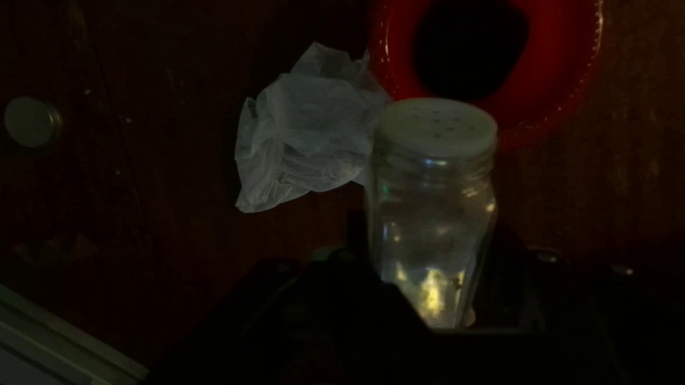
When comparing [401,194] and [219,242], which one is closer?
[401,194]

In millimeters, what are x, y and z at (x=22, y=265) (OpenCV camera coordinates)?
(-301, 69, 397)

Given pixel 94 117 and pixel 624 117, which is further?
pixel 94 117

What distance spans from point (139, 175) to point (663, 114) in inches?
16.89

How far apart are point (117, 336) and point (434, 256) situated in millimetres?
378

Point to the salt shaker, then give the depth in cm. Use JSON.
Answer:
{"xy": [430, 212], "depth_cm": 14.8}

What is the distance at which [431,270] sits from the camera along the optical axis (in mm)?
153

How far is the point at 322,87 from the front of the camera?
1.087 feet

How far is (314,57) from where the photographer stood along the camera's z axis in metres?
0.33

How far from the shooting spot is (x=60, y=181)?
37.5 centimetres

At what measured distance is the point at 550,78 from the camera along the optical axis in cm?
29.6

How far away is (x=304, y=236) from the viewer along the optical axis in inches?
14.62

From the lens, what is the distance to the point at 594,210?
34.7 centimetres

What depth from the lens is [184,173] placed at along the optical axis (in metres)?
0.36

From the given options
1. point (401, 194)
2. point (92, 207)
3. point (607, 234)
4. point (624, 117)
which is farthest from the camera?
point (92, 207)

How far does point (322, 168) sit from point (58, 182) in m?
0.24

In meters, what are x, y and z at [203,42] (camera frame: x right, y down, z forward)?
(-0.111, -0.121, 0.339)

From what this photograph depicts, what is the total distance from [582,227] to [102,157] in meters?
0.41
